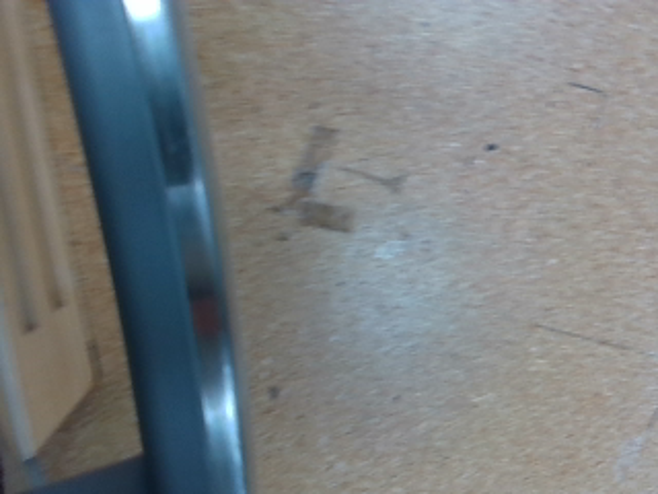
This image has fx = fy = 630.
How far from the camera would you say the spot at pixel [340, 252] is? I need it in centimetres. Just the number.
28.6

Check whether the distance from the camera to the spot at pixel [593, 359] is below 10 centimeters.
No.

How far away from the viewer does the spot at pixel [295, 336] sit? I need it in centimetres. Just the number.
29.5

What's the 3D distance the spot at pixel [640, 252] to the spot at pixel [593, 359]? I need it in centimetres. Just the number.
5.4

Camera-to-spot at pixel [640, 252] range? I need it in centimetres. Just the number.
28.5

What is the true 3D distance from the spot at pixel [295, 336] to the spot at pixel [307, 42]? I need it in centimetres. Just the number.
13.2

